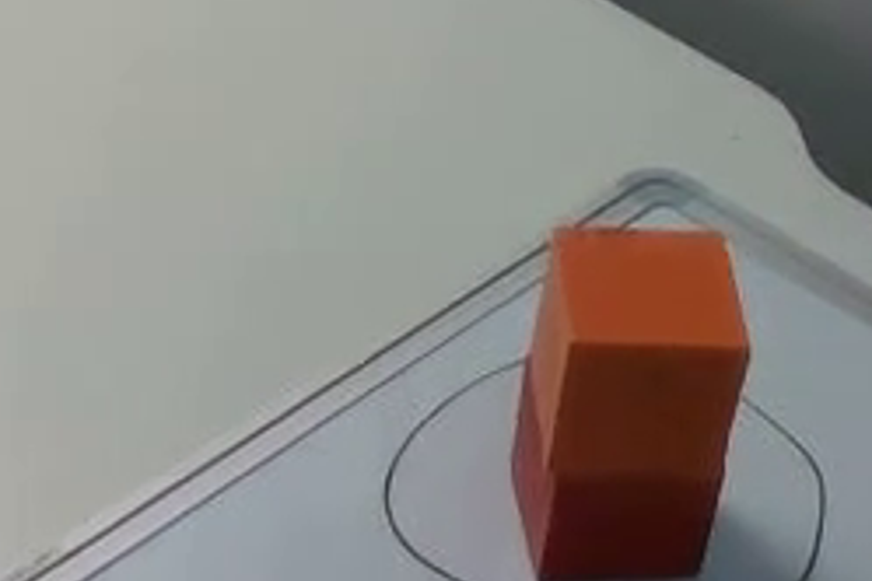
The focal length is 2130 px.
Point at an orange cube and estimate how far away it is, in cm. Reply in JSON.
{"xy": [635, 365], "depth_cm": 56.3}
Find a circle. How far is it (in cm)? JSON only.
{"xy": [450, 495], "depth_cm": 65.2}
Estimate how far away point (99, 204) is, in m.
0.759
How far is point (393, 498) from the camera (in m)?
0.649
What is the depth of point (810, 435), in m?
0.687
